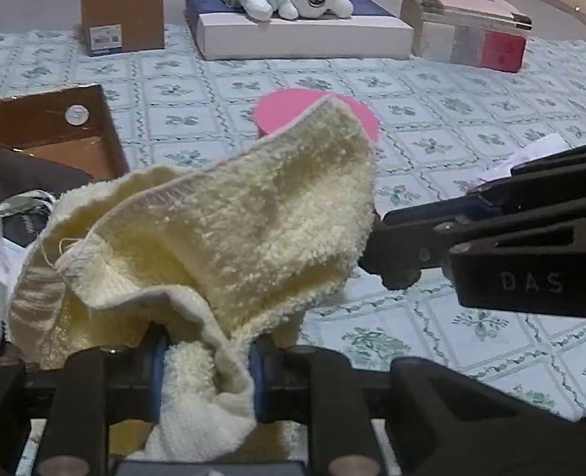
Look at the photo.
Question: Of point (500, 382) and point (475, 246), which lies nearer to the camera? Tell me briefly.
Answer: Point (475, 246) is in front.

Question: How far off is point (171, 401) from whoever took this picture? Tell me briefly.
Answer: I'd say 11.0 centimetres.

Question: how far away is point (279, 279) from the camera in this shot
Tell me briefly.
Answer: Its depth is about 13.6 centimetres.

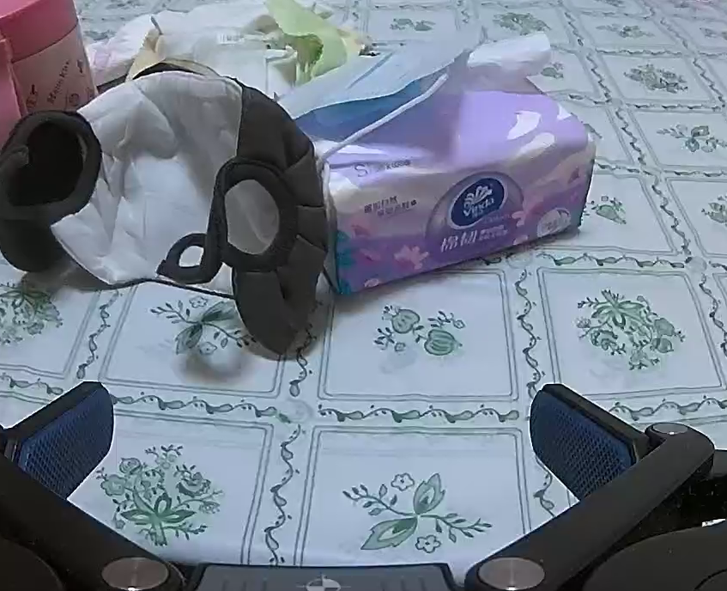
Question: Of point (400, 235) and point (245, 88), which lies nearer to the camera? Tell me briefly.
Answer: Point (245, 88) is in front.

Question: How far off is point (662, 196) from whoever took this picture? Tell me briefly.
Answer: I'd say 35.8 centimetres.

Question: how far away is point (527, 419) from the camera in this shot
Tell me briefly.
Answer: Its depth is about 26.1 centimetres.

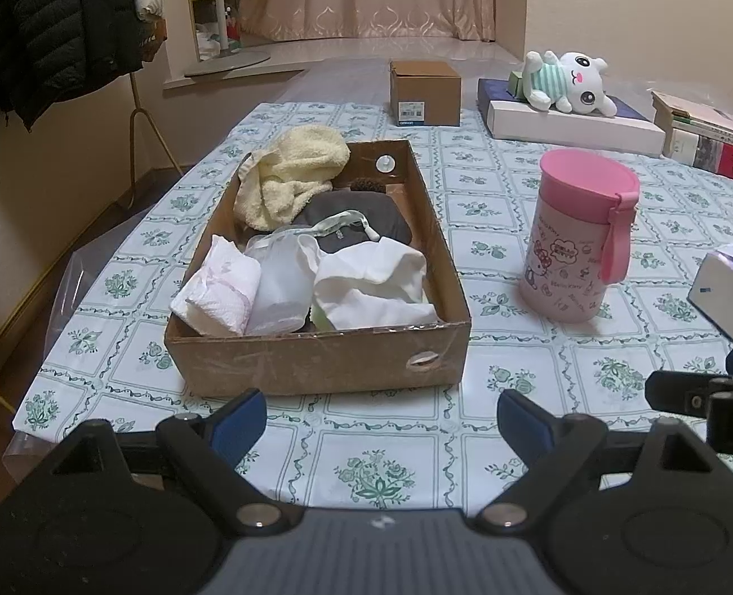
Question: Of point (220, 63) and point (29, 250), which lies nearer to the camera? Tell me briefly.
Answer: Point (29, 250) is in front.

Question: How far off is point (207, 72) from whoever took this picture? Tell me briefly.
Answer: I'd say 149.5 centimetres.

Question: how far away is point (389, 306) from the camera in this shot
Tell me briefly.
Answer: Its depth is about 32.1 centimetres.

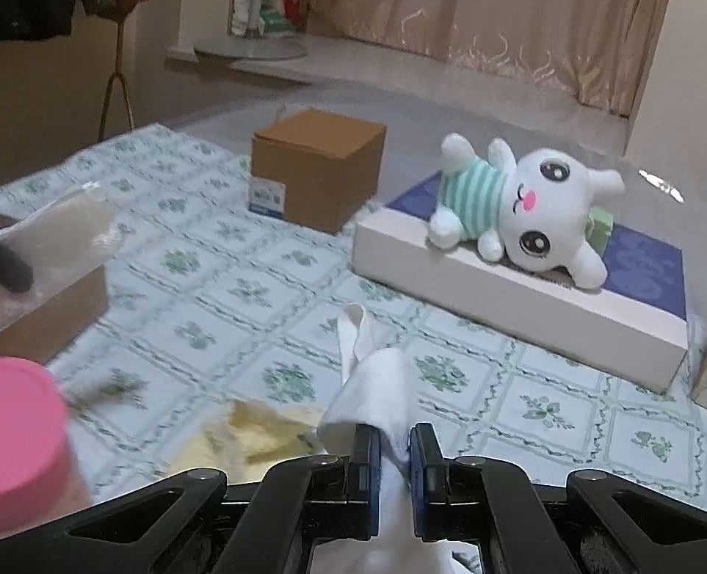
Question: Of point (496, 77) and point (387, 211), which lies nearer to the camera? Tell me briefly.
Answer: Point (387, 211) is in front.

Question: How far off is point (649, 448) from whoever took this picture? Tell me briefly.
Answer: I'd say 41.2 centimetres.

Question: how far away is point (690, 199) from the camera in this shot
Tell me briefly.
Answer: Its depth is about 103.1 centimetres.

